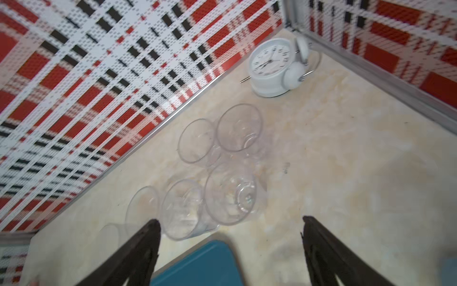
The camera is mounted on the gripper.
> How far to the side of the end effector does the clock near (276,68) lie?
right: 3.7 in
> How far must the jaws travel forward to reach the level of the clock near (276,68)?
11.5 in
